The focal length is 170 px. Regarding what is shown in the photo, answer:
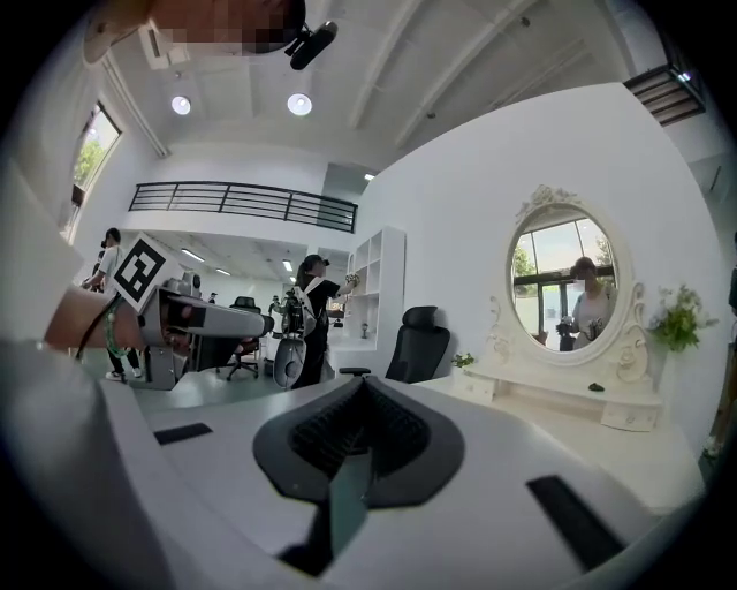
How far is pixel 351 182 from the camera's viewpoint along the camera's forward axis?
430.1cm

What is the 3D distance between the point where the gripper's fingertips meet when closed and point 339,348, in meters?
1.38

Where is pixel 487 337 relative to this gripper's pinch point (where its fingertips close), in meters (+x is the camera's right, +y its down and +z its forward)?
(0.551, 0.158, 0.599)

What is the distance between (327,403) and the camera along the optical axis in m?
0.07

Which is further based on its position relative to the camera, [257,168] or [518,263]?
[257,168]

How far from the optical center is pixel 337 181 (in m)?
4.18

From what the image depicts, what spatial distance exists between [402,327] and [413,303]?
0.23m

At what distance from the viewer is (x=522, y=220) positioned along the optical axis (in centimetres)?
58.3

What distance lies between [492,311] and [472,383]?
0.34 metres

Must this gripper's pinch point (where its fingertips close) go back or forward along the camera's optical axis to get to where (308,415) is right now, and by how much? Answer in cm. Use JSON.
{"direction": "back", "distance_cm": 4.7}

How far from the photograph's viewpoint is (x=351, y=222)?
369.1 cm

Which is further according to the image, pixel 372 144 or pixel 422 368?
pixel 372 144

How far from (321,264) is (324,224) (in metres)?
2.35

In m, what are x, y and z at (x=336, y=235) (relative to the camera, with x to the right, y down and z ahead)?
(-0.717, -1.197, 3.589)

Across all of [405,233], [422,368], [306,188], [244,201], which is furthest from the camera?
[306,188]

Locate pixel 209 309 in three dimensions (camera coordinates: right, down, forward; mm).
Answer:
(-148, 16, 126)

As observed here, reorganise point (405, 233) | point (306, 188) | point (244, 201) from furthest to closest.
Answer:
point (306, 188), point (244, 201), point (405, 233)

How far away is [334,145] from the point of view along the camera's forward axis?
3880mm

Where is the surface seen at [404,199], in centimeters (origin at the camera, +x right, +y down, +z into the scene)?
(37.7, -100.5, 176.1)

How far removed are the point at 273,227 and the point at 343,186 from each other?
2239 mm

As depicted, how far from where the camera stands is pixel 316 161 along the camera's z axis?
12.859 feet

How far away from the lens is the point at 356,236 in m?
3.44

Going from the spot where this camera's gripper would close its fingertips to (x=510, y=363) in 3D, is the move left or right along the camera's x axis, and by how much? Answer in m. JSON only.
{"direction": "right", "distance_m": 0.597}

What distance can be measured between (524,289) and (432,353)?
24.02 inches

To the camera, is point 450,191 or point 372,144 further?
point 372,144

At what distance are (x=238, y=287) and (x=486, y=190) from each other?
22.339 feet

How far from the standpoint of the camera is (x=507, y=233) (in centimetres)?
67.1
